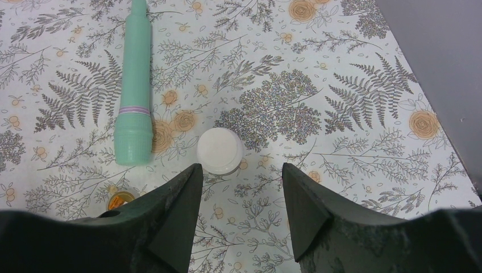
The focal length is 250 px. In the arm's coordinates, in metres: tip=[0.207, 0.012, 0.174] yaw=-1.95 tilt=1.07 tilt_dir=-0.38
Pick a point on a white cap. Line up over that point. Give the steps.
White cap: pixel (220, 144)
Going straight down, the gripper lands at: (242, 178)
Gap right in the image ≈ -0.021 m
Gap up in the image ≈ 0.029 m
Image right, in the arm's axes = (cos(yaw), sin(yaw)) = (cos(-1.95), sin(-1.95)) = (-0.370, -0.929)
Image up, in the arm's axes = (-sin(yaw), cos(yaw)) = (0.929, -0.370)
Move = gap right · image right + gap up · image up = -0.021 · (-0.370, -0.929) + 0.029 · (0.929, -0.370) = (0.035, 0.009) m
New position = tip + move = (0.207, 0.012) + (0.035, 0.009) = (0.242, 0.021) m
Distance to move = √(0.035² + 0.009²) = 0.036 m
Lined up before moving (within 0.02 m)? 0.036 ≥ 0.02, so no
